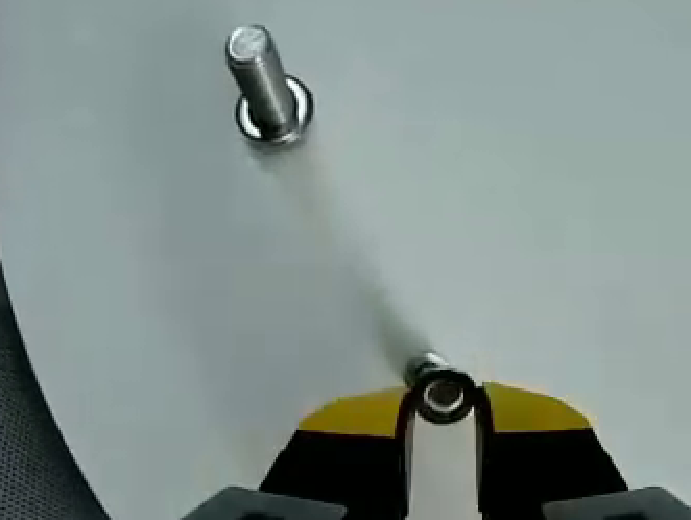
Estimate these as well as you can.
**depth of the larger bolt at pixel (x=266, y=84)
(in cm)**
15.7

**Which object, the washer at pixel (x=445, y=399) or pixel (x=209, y=364), has more distance to the camera?**
pixel (x=209, y=364)

**Depth of pixel (x=107, y=3) minus depth of pixel (x=554, y=205), in cm?**
4.6

**distance from camera to pixel (x=109, y=140), in cm?**
21.4

**Pixel (x=207, y=282) — depth, in cm?**
19.6

**Please report the distance between the lens and pixel (x=383, y=193). (in cm)**
19.7

